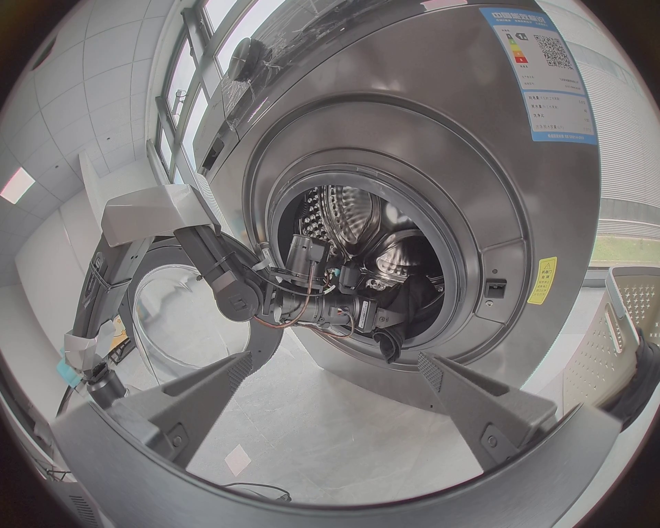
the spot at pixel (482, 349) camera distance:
18.3 cm
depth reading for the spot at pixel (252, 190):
27.4 cm
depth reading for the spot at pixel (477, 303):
16.4 cm
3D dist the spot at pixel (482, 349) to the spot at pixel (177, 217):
41.2 cm
